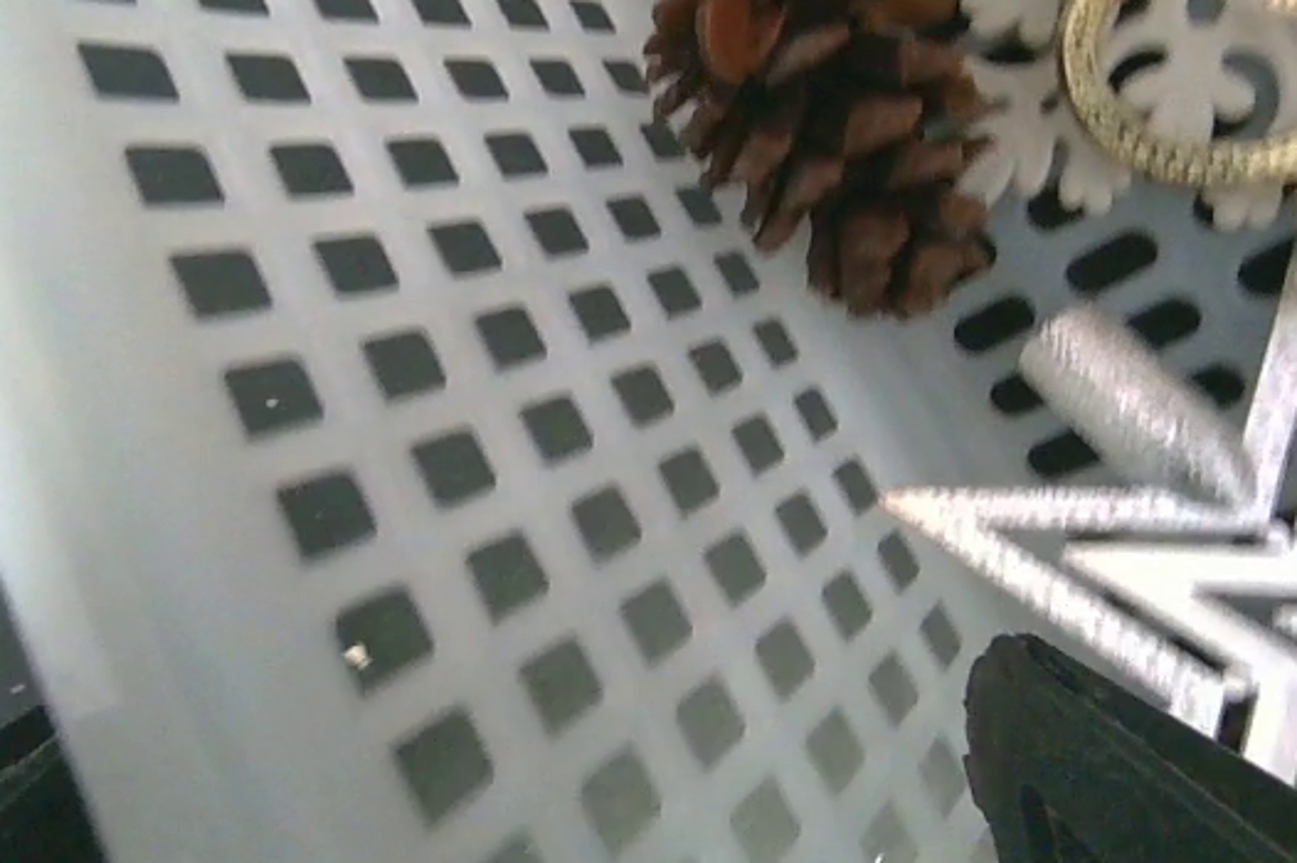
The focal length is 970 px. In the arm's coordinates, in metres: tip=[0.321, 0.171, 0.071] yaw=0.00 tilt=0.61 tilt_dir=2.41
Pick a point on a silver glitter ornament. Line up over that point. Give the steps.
Silver glitter ornament: pixel (1140, 548)
Where the gripper would land: (773, 545)
Offset right in the picture ~ 0.050 m
Offset up in the picture ~ 0.005 m
Picture right, in the arm's axes = (cos(yaw), sin(yaw)) = (cos(0.00), sin(0.00)) = (1.000, 0.000)
Picture up, in the arm's axes = (-sin(yaw), cos(yaw)) = (0.000, 1.000)
Move = offset right * picture right + offset up * picture up = 0.050 * (1.000, 0.000) + 0.005 * (0.000, 1.000) = (0.050, 0.005) m
Target = tip + move = (0.321, 0.171) + (0.050, 0.005) = (0.371, 0.176) m
Distance to move = sqrt(0.050**2 + 0.005**2) = 0.050 m
Lined up before moving (within 0.02 m)? 0.050 >= 0.02, so no
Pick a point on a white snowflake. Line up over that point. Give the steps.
White snowflake: pixel (1239, 30)
Where the gripper would land: (773, 545)
Offset right in the picture ~ 0.058 m
Offset up in the picture ~ 0.070 m
Picture right, in the arm's axes = (cos(yaw), sin(yaw)) = (cos(0.00), sin(0.00)) = (1.000, 0.000)
Picture up, in the arm's axes = (-sin(yaw), cos(yaw)) = (0.000, 1.000)
Move = offset right * picture right + offset up * picture up = 0.058 * (1.000, 0.000) + 0.070 * (0.000, 1.000) = (0.058, 0.070) m
Target = tip + move = (0.321, 0.171) + (0.058, 0.070) = (0.379, 0.241) m
Distance to move = sqrt(0.058**2 + 0.070**2) = 0.091 m
Lined up before moving (within 0.02 m)? 0.091 >= 0.02, so no
